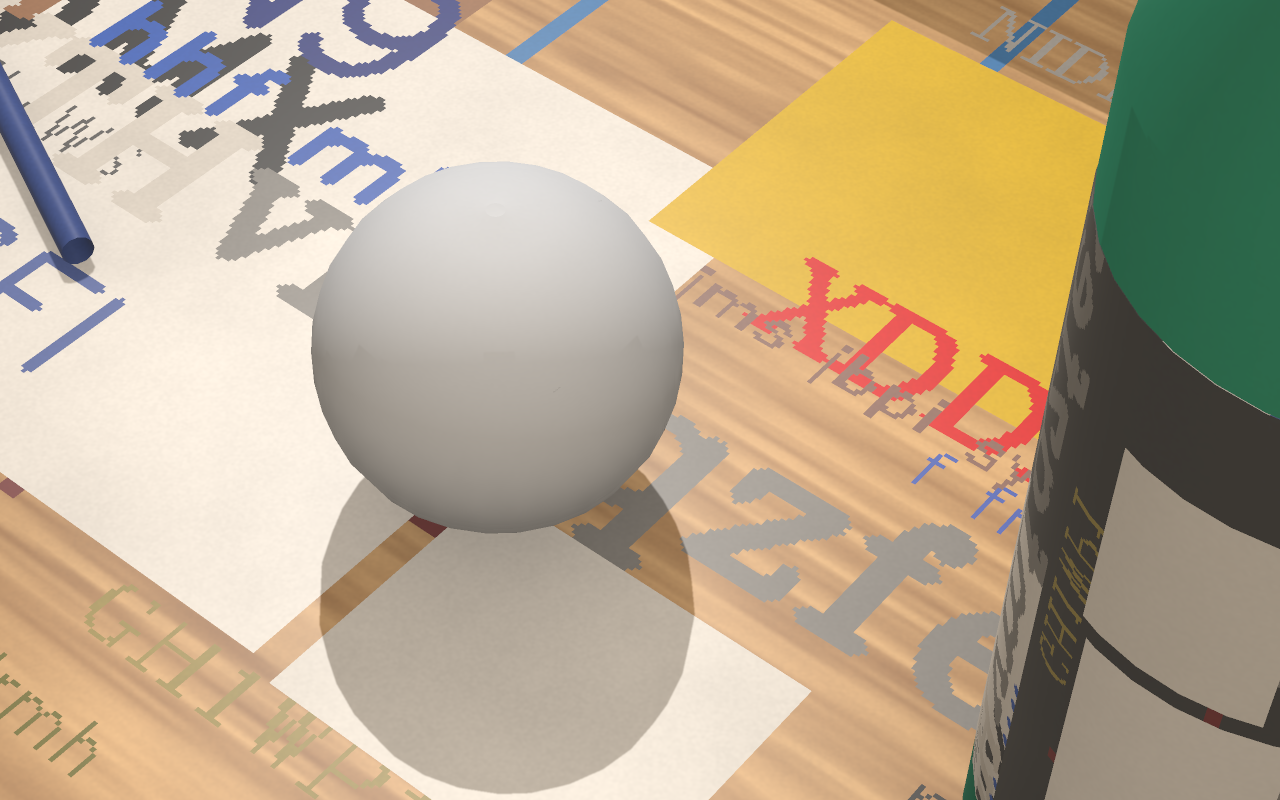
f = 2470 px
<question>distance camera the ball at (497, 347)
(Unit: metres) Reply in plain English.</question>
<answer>Measured from the camera, the ball at (497, 347) is 0.322 m away.</answer>
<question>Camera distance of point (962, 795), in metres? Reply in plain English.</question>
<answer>From the viewpoint of this photo, point (962, 795) is 0.329 m away.</answer>
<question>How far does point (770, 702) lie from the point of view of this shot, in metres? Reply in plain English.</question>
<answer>The depth of point (770, 702) is 0.339 m.</answer>
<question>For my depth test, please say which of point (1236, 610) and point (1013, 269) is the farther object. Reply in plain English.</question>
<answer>Of the pair point (1236, 610) and point (1013, 269), the one farther out is point (1013, 269).</answer>
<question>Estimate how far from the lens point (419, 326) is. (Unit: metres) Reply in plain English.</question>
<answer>The distance between the camera and point (419, 326) comes out to 0.323 m.</answer>
